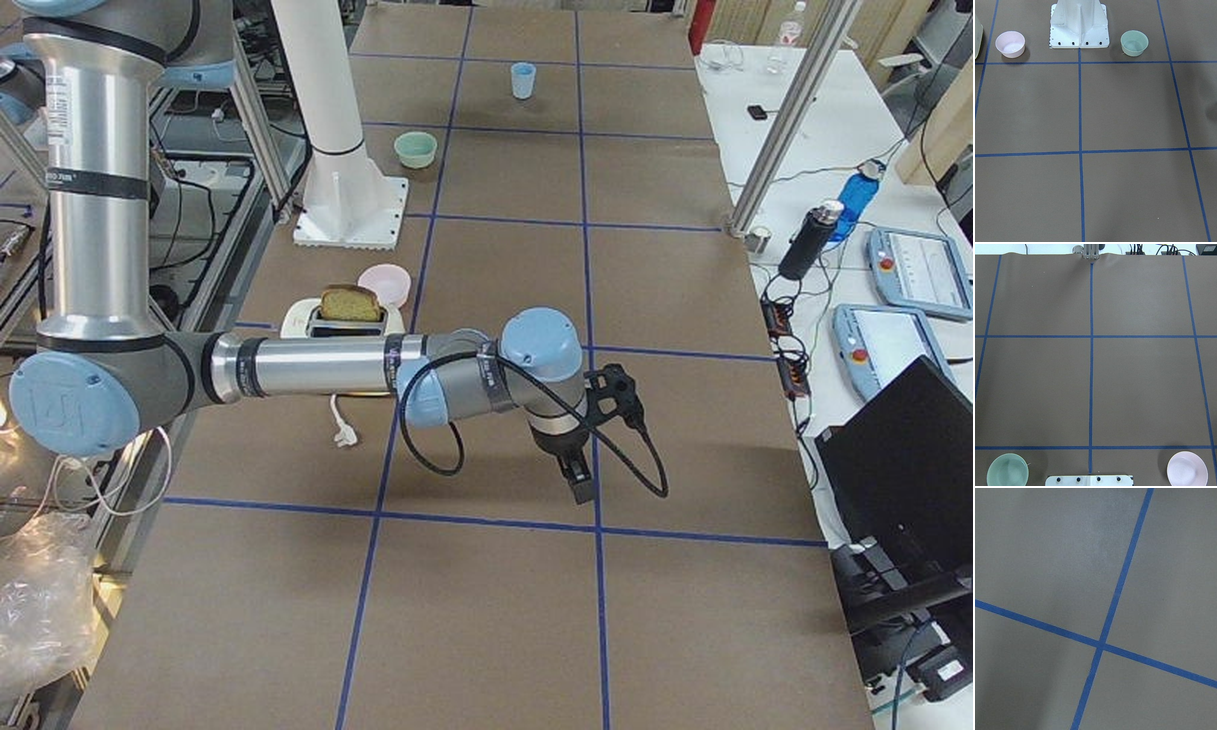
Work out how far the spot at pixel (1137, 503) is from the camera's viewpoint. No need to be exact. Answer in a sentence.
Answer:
The distance from the camera to the spot at pixel (1137, 503) comes out to 44 cm.
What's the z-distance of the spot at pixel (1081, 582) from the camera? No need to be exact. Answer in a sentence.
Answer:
Seen from the camera, the spot at pixel (1081, 582) lies at a depth of 41 cm.
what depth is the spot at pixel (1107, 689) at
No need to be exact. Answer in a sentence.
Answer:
The spot at pixel (1107, 689) sits 39 cm from the camera.
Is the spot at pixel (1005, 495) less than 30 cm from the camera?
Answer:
no
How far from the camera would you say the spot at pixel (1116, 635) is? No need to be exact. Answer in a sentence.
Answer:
In camera coordinates, the spot at pixel (1116, 635) has a depth of 40 cm.
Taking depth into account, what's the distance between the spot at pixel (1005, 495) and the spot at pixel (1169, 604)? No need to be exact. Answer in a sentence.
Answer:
As the crow flies, the spot at pixel (1005, 495) to the spot at pixel (1169, 604) is 30 cm.
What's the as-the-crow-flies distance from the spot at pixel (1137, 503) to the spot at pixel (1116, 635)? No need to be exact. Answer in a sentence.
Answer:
The spot at pixel (1137, 503) and the spot at pixel (1116, 635) are 21 cm apart.
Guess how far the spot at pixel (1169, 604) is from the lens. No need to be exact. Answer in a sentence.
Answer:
The distance from the camera to the spot at pixel (1169, 604) is 42 cm.
